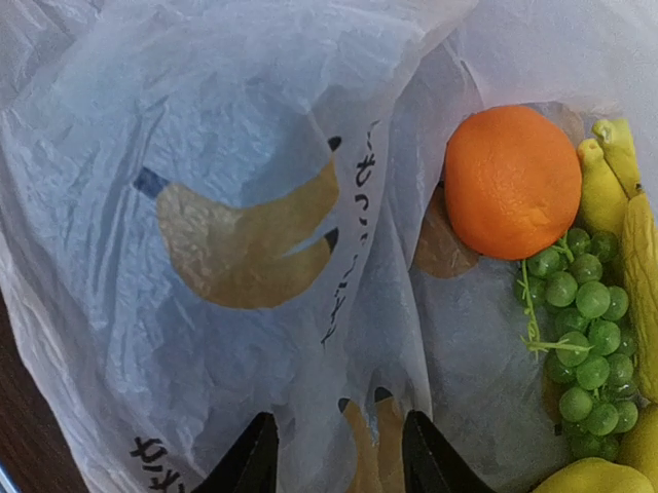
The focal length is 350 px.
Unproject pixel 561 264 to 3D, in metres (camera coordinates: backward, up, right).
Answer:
(-0.163, -0.011, 0.125)

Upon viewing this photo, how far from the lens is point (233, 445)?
2.90 inches

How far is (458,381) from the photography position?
160mm

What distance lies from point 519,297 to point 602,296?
0.048 metres

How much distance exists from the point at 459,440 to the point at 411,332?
6.5 centimetres

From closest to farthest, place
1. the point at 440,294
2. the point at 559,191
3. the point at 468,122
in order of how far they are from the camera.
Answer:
the point at 559,191, the point at 468,122, the point at 440,294

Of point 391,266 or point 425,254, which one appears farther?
point 425,254

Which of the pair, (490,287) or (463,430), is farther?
(490,287)

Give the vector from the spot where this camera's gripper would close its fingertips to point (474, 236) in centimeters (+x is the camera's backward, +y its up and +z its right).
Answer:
(-6.6, 5.8, 6.6)

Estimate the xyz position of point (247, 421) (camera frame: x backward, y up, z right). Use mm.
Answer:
(-83, -47, -23)

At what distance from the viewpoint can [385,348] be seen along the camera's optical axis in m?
0.156

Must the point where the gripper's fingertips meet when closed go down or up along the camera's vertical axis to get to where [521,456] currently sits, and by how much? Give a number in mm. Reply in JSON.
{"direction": "down", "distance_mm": 60}

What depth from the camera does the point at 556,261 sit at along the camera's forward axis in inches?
6.30

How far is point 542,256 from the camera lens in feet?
0.530

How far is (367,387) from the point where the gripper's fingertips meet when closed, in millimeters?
61

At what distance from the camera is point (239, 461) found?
66 millimetres

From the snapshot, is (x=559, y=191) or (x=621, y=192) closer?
(x=559, y=191)

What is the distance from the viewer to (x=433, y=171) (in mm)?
162

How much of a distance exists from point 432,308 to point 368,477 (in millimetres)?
90

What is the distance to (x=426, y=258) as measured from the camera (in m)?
0.182

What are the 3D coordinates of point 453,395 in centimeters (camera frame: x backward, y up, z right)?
(-15.8, -7.6, 6.0)

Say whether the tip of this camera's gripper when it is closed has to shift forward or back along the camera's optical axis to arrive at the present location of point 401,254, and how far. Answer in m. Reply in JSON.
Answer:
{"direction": "forward", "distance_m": 0.067}

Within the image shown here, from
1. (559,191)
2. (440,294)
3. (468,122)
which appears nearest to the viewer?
(559,191)

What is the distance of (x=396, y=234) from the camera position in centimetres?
15.9

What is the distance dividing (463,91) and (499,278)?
10.2 cm

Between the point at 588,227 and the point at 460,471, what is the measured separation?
0.596 feet

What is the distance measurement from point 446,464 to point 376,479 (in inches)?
3.94
